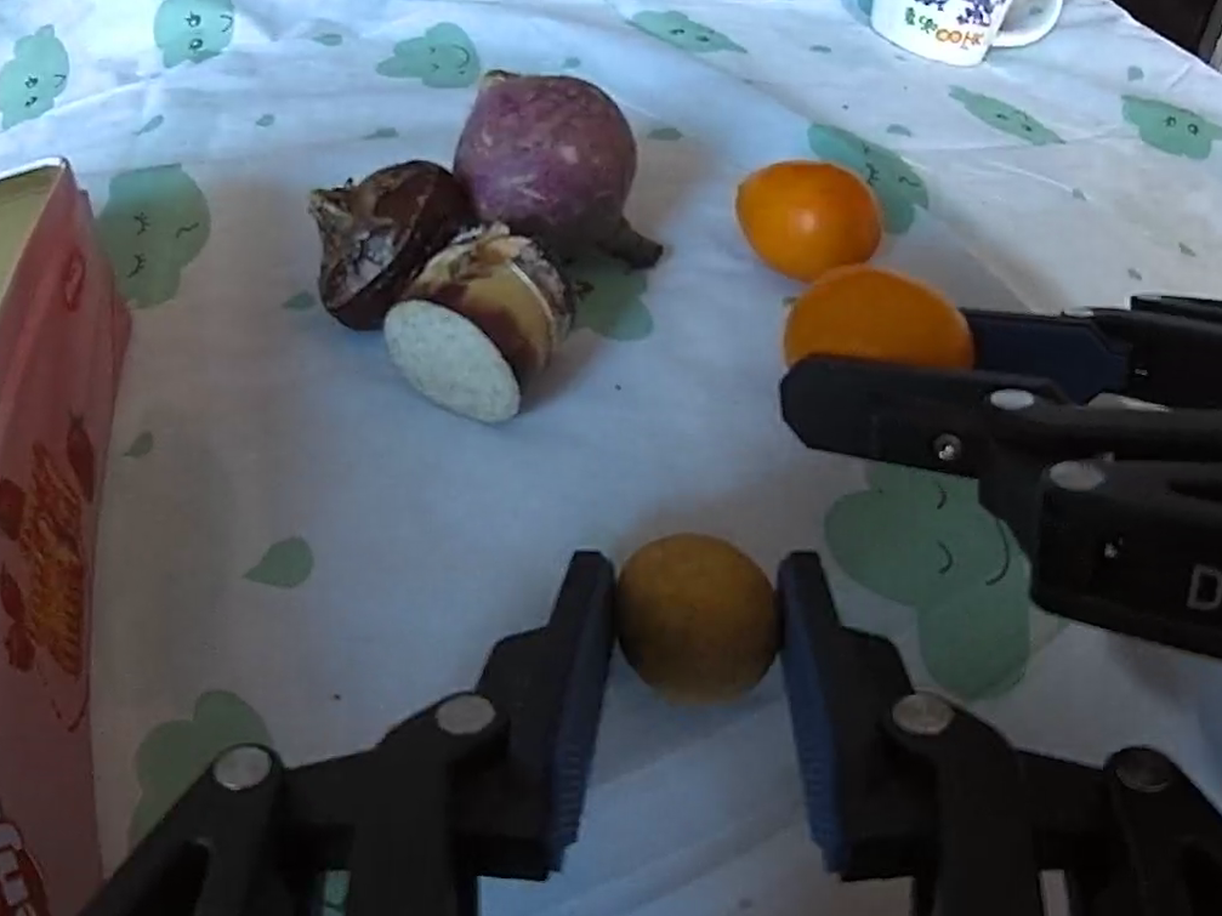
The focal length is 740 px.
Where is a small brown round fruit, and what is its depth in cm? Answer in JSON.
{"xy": [698, 623], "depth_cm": 10.6}
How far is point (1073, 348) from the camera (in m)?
0.143
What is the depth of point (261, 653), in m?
0.108
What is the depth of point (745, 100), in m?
0.268
